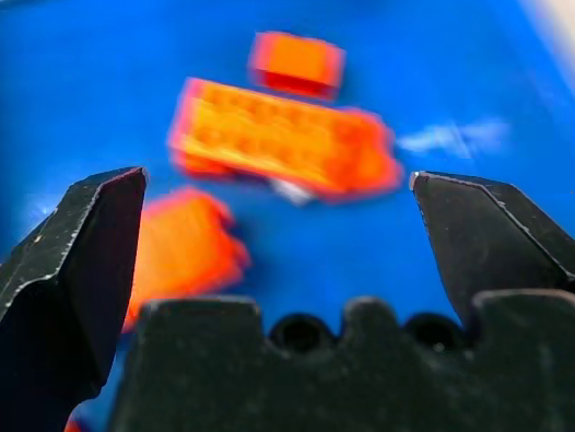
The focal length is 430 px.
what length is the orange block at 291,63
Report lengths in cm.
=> 4.2 cm.
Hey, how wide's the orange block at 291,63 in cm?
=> 2.3 cm.
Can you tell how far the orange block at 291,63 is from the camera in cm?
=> 17.9 cm.
